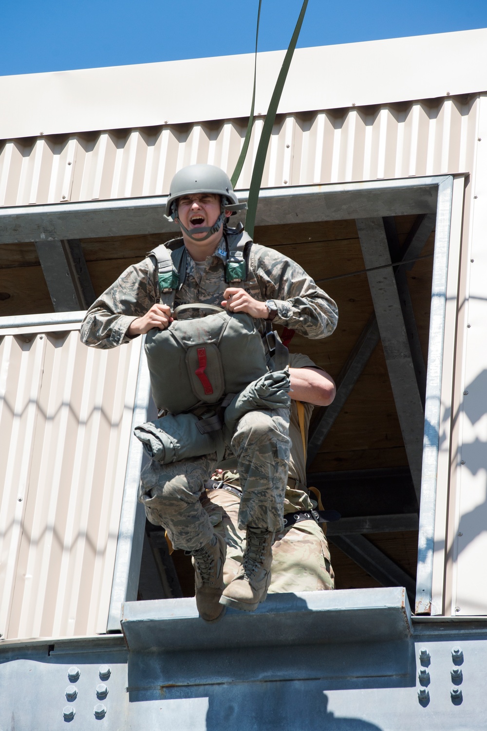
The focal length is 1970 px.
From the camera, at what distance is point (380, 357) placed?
22.2m

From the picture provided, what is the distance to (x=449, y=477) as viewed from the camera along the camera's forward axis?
42.7 ft

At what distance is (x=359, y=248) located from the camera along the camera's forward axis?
774 inches

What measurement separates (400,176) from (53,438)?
3.50 meters

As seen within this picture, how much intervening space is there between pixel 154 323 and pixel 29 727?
9.05ft

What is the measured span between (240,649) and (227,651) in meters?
0.08

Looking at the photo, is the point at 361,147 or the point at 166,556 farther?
the point at 166,556

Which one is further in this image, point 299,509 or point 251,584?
point 299,509

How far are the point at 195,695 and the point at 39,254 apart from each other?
805 cm

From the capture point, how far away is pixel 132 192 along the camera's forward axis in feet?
54.7

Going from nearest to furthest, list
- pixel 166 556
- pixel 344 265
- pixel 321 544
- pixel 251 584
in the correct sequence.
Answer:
pixel 251 584 < pixel 321 544 < pixel 344 265 < pixel 166 556

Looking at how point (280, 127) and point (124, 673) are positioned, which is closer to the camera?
point (124, 673)

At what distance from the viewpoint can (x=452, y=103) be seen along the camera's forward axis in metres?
16.0

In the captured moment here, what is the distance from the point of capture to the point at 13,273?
68.4 ft

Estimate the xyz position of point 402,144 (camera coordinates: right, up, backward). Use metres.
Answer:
(1.28, 1.79, -15.91)

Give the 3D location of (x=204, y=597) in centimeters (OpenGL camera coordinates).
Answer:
(-22, -133, -1129)

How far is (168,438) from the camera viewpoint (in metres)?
10.7

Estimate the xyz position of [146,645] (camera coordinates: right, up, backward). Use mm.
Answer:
(-589, -1699, -11961)

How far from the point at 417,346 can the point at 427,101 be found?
4493 millimetres

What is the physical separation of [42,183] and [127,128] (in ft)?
2.89

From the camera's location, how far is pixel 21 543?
13.9 meters

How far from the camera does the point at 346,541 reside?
26.1 meters

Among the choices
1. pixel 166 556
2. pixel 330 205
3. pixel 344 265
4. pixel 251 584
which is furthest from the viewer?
pixel 166 556
